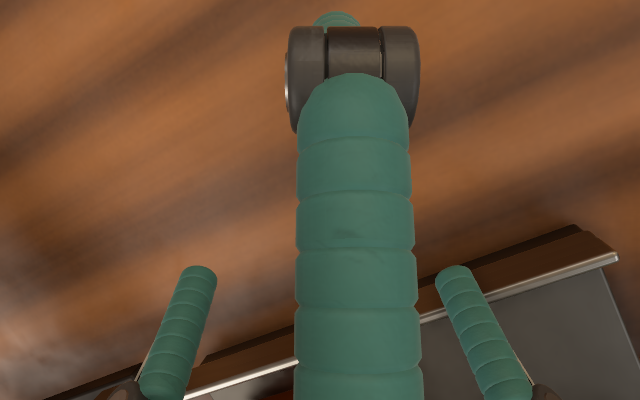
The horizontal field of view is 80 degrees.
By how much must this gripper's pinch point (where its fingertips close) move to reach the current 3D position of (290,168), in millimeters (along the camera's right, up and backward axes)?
(-18, 20, -48)

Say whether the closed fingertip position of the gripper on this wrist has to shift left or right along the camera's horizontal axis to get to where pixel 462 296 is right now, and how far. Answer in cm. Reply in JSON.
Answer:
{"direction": "right", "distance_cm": 4.4}

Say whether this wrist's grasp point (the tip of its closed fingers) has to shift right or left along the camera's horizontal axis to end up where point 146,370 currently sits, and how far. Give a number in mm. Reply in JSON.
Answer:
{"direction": "left", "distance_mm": 54}

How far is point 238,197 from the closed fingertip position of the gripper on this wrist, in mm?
72

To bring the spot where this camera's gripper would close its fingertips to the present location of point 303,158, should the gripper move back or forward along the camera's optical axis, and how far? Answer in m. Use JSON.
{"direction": "back", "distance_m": 0.087}

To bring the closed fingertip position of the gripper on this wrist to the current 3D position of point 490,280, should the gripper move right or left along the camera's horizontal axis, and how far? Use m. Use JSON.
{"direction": "right", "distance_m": 0.061}

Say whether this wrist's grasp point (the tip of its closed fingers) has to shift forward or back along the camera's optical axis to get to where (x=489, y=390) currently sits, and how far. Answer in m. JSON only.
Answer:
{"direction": "back", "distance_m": 0.021}

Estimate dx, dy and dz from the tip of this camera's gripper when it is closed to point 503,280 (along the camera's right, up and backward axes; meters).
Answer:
(0.064, -0.024, -0.012)

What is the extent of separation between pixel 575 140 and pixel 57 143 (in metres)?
0.24

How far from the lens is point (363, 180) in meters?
0.04

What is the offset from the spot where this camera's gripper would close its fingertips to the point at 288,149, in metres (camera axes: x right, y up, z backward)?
(-0.018, 0.029, -0.045)

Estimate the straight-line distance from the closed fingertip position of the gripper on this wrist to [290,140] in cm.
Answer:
5.7

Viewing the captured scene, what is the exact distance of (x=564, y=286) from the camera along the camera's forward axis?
157mm

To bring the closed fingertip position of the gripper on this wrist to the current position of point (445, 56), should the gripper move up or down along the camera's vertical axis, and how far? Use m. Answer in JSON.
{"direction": "up", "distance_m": 0.063}

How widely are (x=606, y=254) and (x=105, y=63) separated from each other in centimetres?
22.0

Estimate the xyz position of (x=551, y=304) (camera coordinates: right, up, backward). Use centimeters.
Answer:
(9.6, -4.3, -16.0)

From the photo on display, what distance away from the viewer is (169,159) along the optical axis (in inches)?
7.45

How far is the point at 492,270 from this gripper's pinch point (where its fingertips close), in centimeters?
7.2

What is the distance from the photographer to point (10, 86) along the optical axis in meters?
0.20

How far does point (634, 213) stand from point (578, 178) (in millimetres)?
27
